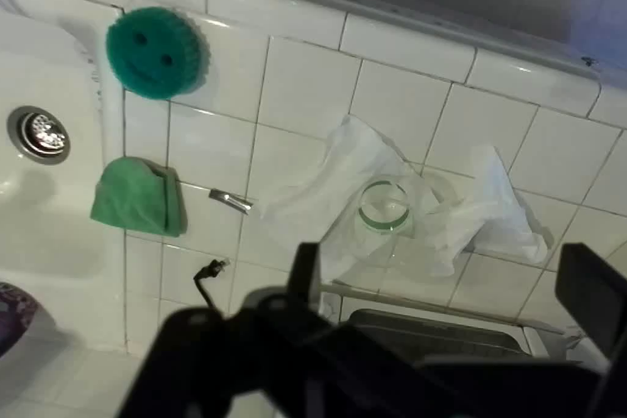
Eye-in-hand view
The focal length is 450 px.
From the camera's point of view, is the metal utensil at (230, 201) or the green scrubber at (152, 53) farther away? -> metal utensil
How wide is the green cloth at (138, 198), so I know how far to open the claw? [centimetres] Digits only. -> 12.1
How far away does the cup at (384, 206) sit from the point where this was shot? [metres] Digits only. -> 0.618
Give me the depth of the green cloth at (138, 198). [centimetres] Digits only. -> 60.8
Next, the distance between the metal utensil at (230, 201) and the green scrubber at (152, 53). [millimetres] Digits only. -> 212
